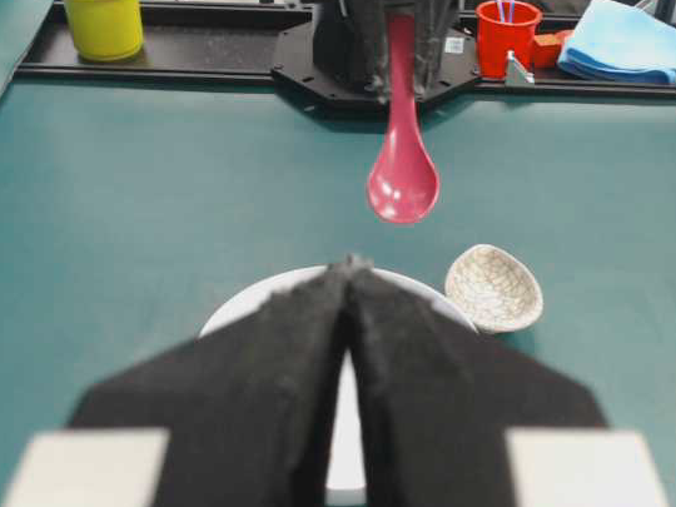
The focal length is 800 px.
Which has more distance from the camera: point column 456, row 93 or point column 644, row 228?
point column 456, row 93
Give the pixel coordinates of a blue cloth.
column 640, row 41
